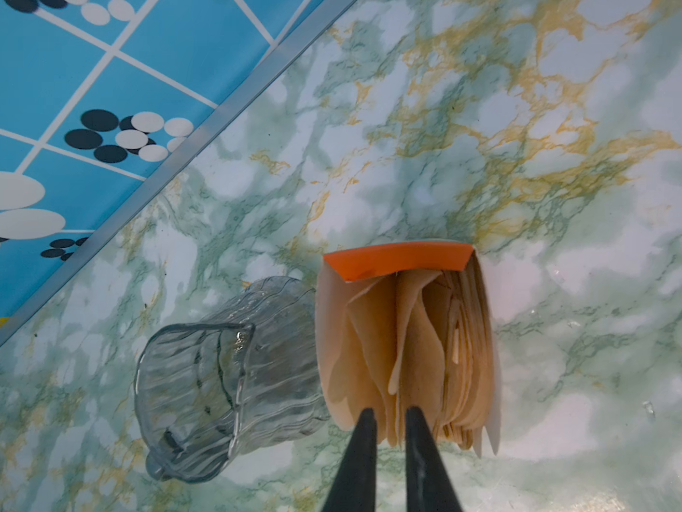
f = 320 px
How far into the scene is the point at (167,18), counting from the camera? 252 millimeters
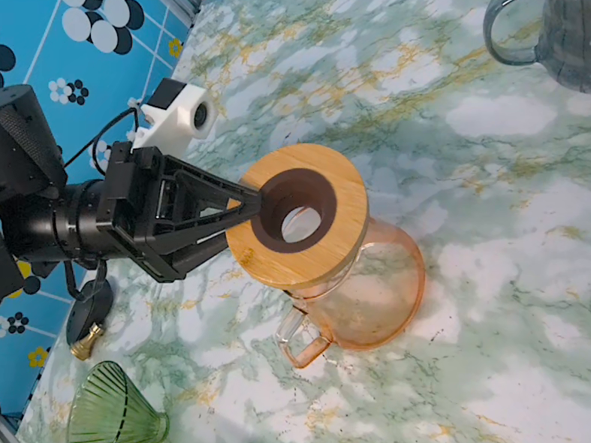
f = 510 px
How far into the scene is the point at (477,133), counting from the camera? 437 millimeters
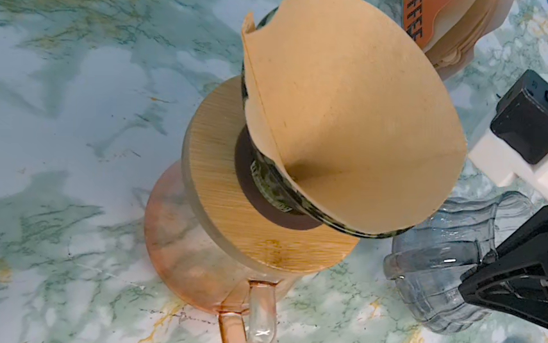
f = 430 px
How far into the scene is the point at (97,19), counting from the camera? 325 millimeters
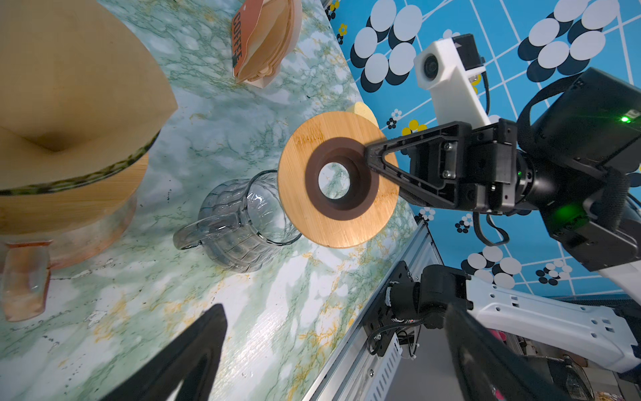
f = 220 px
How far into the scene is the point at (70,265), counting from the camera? 182 millimeters
